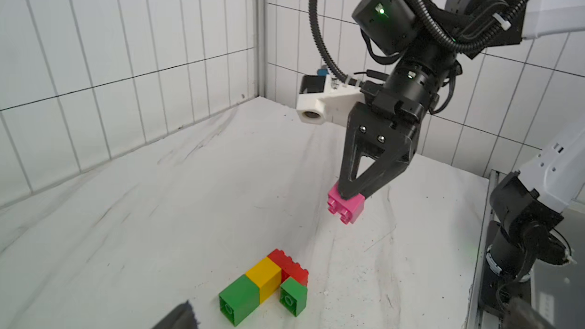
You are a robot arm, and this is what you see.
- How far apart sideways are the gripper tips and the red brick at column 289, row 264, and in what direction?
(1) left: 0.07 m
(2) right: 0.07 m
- (1)
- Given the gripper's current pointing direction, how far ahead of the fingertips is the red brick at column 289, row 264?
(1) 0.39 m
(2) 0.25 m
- (2)
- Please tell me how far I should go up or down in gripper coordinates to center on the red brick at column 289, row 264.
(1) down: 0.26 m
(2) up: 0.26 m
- (1)
